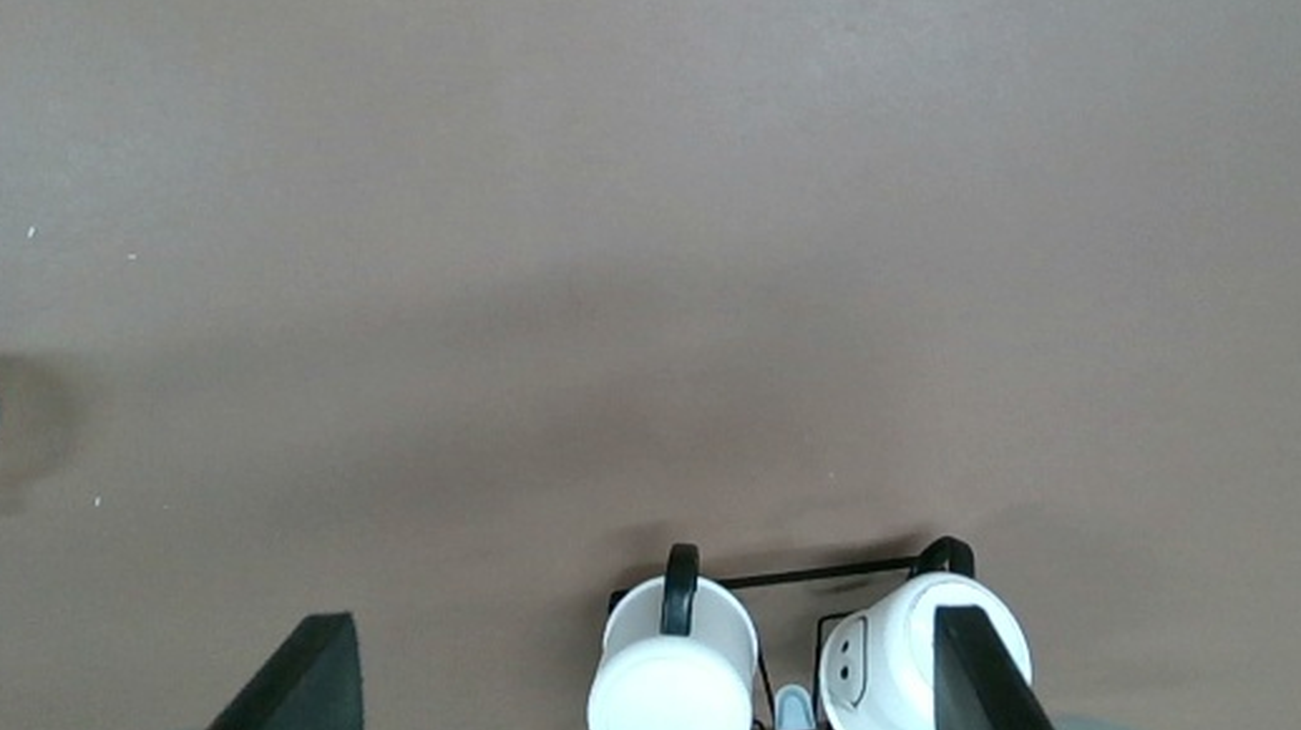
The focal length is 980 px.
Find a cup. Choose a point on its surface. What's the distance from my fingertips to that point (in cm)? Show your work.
Where the fingertips would meet: at (649, 625), depth ≈ 16.4 cm
Cup: at (670, 696), depth ≈ 50.5 cm
Ahead = object depth - fingertip depth = 50.5 - 16.4 = 34.1 cm
Right of the fingertips ≈ -1.2 cm
Down from the fingertips ≈ 16.2 cm
Total distance = √(ahead² + right² + down²) = √(34.1² + (-1.2)² + 16.2²) = 37.8 cm
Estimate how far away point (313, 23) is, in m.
0.610
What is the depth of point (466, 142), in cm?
62.0
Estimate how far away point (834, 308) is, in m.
0.631
